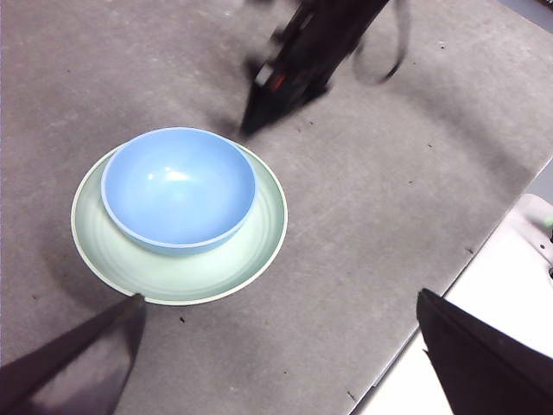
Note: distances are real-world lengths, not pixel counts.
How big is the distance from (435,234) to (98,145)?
1.280 feet

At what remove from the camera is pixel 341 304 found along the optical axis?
38.0cm

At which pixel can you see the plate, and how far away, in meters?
(260, 234), 0.378 meters

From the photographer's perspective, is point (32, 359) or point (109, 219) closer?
point (32, 359)

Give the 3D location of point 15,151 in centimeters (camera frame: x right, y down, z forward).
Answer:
(-27.7, -5.8, 40.8)

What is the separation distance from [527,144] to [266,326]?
1.575ft

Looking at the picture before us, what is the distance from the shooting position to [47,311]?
327mm

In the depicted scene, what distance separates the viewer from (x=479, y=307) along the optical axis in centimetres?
40.6

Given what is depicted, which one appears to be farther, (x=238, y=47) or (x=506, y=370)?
(x=238, y=47)

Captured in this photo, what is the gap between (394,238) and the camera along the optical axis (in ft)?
1.434

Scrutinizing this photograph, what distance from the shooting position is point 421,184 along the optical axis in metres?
0.492

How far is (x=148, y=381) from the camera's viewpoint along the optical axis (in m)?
0.312

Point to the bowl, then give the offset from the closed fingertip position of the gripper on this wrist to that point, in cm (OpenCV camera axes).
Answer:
(177, 185), offset (-10.8, -5.3, 27.5)

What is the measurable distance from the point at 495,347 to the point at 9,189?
1.425 feet

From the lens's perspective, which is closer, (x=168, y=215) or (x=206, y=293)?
(x=206, y=293)

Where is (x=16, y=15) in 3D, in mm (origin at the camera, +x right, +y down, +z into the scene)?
(-359, -260, 527)

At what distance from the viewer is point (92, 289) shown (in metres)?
0.344

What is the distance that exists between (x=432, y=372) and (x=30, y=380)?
0.358 meters

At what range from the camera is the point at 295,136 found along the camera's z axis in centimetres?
49.7
